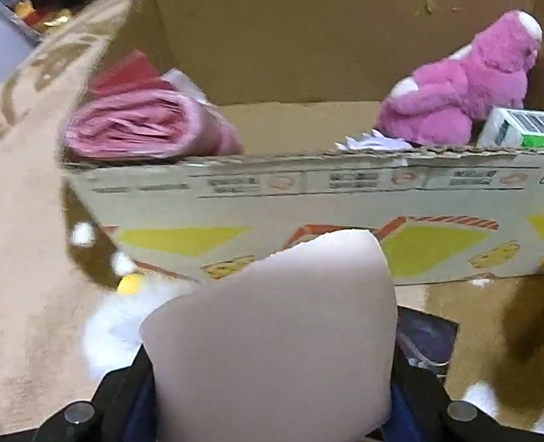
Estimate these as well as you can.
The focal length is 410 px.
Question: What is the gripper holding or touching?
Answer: It seems to be holding a large, blurry, pale beige object.

Question: Need depth of the white plush at (117,324) from the camera. Give it in m. No need to be exact. Just the number.
Answer: 0.21

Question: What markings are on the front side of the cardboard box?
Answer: Yellow-green shapes with some red edging

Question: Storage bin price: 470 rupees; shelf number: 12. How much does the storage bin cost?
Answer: The storage bin costs 470 rupees.

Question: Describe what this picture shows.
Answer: A pale, blurry object is at the gripper in front of an open cardboard box that has a pink soft toy, a rolled pink cloth and a small packet in it.

